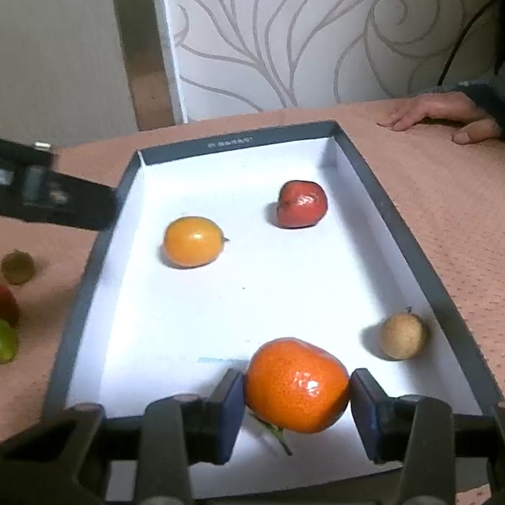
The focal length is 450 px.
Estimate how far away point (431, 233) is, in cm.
30.1
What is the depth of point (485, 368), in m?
0.157
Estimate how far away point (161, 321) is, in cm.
24.7
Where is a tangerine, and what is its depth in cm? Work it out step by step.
Location: (297, 384)
Edges: (282, 430), (312, 345)
Size in the image = sqrt((312 - 282)^2 + (430 - 345)^2) = 90 px
Real size ≈ 2.9 cm
Distance = focal length * real size / size in the image = 450 * 2.9 / 90 = 14.5 cm
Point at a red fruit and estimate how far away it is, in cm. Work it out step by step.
Location: (302, 204)
Edges: (276, 205), (328, 205)
Size in the image = 328 - 276 = 52 px
Real size ≈ 3.4 cm
Distance = focal length * real size / size in the image = 450 * 3.4 / 52 = 29.4 cm
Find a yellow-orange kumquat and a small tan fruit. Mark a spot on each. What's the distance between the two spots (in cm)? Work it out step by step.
Yellow-orange kumquat: pixel (193, 242), depth ≈ 26.7 cm
Small tan fruit: pixel (403, 337), depth ≈ 20.1 cm
Gap across the image ≈ 12.1 cm
Depth gap = 26.7 - 20.1 = 6.6 cm
Distance = sqrt(gap across the image^2 + depth gap^2) = sqrt(12.1^2 + 6.6^2) = 13.8 cm
